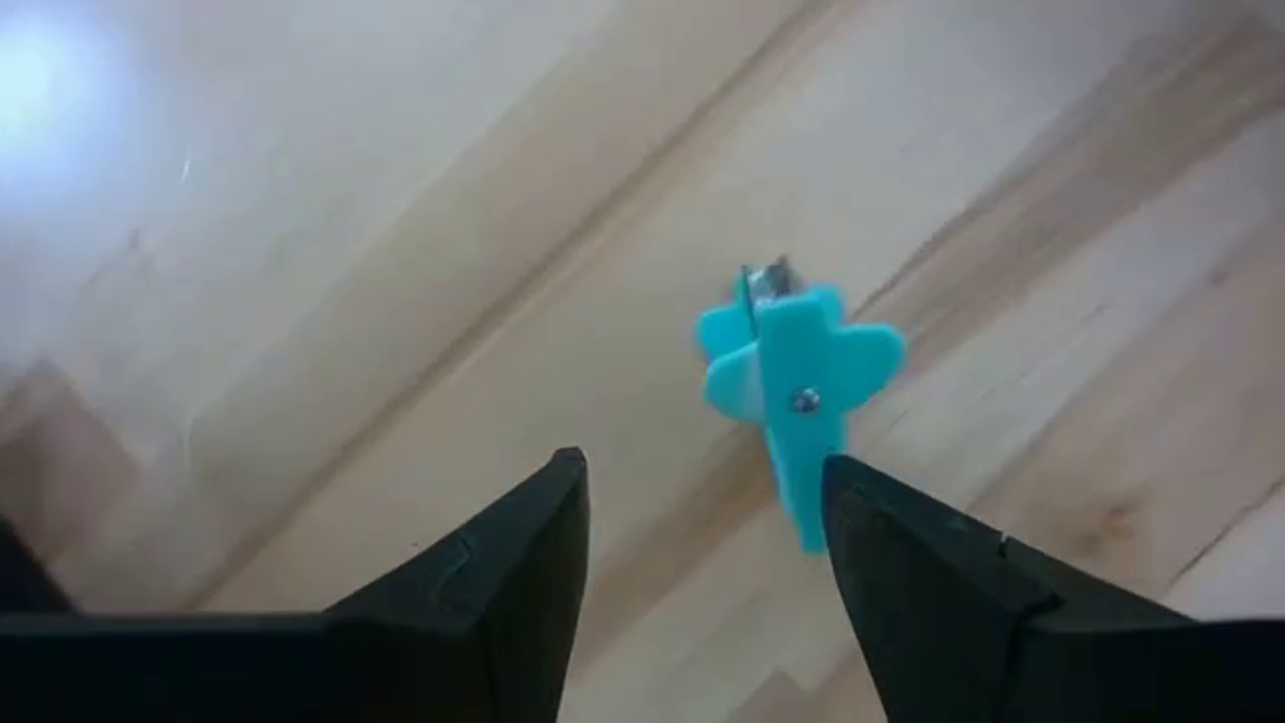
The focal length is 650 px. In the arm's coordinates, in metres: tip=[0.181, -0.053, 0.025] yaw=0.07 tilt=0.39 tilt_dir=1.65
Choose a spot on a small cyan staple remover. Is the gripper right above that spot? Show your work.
Small cyan staple remover: pixel (796, 392)
Spot straight below the gripper: (694, 459)
Offset right in the image ≈ 0.019 m
Offset up in the image ≈ 0.015 m
Image right, in the arm's axes = (cos(yaw), sin(yaw)) = (cos(0.07), sin(0.07)) = (0.998, 0.070)
Image up, in the arm's axes = (-sin(yaw), cos(yaw)) = (-0.070, 0.998)
Move = offset right * image right + offset up * image up = 0.019 * (0.998, 0.070) + 0.015 * (-0.070, 0.998) = (0.018, 0.016) m
New position = tip + move = (0.181, -0.053) + (0.018, 0.016) = (0.199, -0.037) m
Distance to move = sqrt(0.018^2 + 0.016^2) = 0.024 m
Lined up (within 0.02 m)? 0.024 >= 0.02, so no
